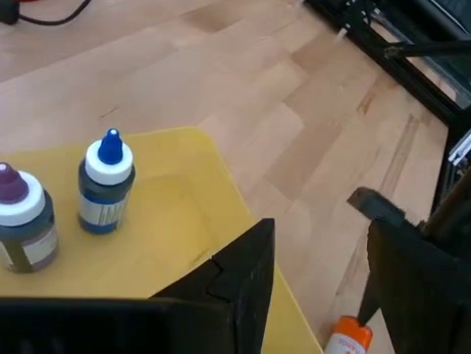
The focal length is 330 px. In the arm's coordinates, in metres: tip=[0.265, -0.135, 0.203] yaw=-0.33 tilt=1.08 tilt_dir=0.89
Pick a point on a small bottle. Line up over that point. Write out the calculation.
Small bottle: at (13, 210)
Spot straight below the gripper: (149, 334)
Error right in the picture ≈ -0.100 m
Error up in the picture ≈ 0.036 m
Picture right, in the arm's axes = (cos(yaw), sin(yaw)) = (cos(-0.33), sin(-0.33)) = (0.946, -0.324)
Picture up, in the arm's axes = (-sin(yaw), cos(yaw)) = (0.324, 0.946)
Move = error right × picture right + error up × picture up = -0.100 × (0.946, -0.324) + 0.036 × (0.324, 0.946) = (-0.083, 0.066) m
New position = tip + move = (0.265, -0.135) + (-0.083, 0.066) = (0.182, -0.069) m
Distance to move = √((-0.083)² + 0.066²) = 0.106 m
Lined up to begin with (within 0.02 m)? 0.106 ≥ 0.02, so no
